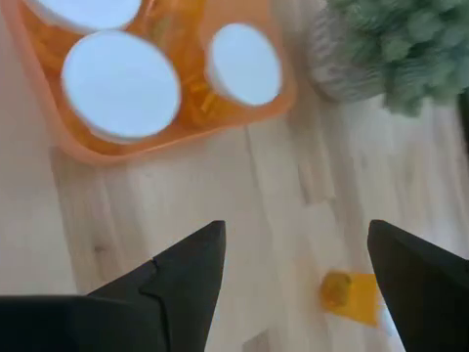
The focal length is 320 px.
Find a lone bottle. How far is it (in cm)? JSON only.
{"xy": [351, 292], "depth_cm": 26.2}
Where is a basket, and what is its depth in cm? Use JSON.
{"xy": [179, 132], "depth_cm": 20.7}
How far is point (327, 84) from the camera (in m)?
0.28
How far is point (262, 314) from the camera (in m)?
0.24
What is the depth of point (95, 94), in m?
0.12
